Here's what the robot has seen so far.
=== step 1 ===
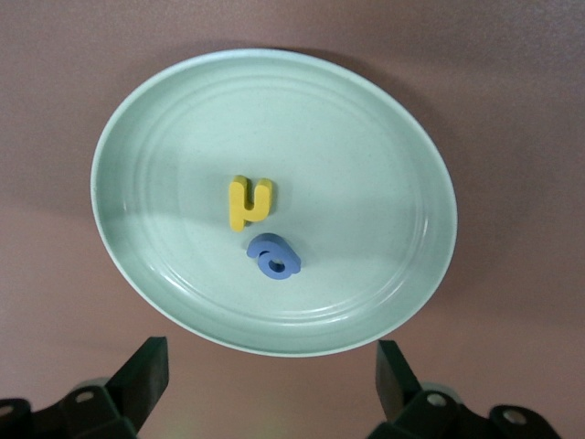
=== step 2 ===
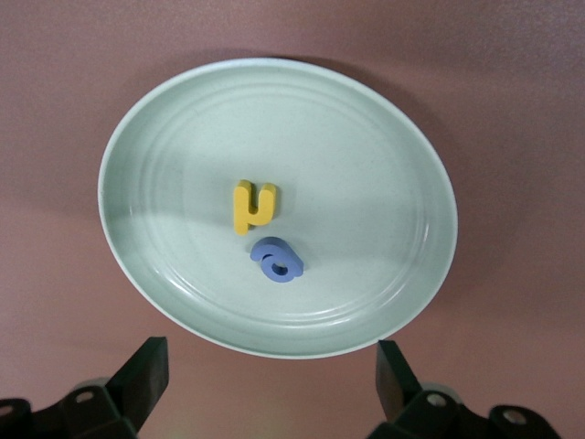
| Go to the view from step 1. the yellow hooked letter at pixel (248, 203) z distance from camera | 20.5 centimeters. |
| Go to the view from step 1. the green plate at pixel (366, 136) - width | 19.1 centimeters. |
